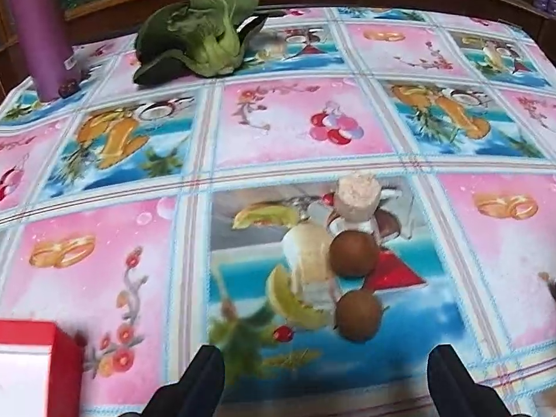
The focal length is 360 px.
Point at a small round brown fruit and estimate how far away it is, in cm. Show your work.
Pixel: (358, 312)
Edge pixels: (358, 289), (358, 342)
Size in pixels = 342 - 289 = 53 px
Physical size: about 2.2 cm
Depth = focal length * physical size / size in pixels = 360 * 2.2 / 53 = 14.9 cm
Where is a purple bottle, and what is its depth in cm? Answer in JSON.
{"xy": [544, 2], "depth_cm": 89.8}
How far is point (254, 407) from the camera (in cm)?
13.4
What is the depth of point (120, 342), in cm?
14.6
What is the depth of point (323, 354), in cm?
15.0
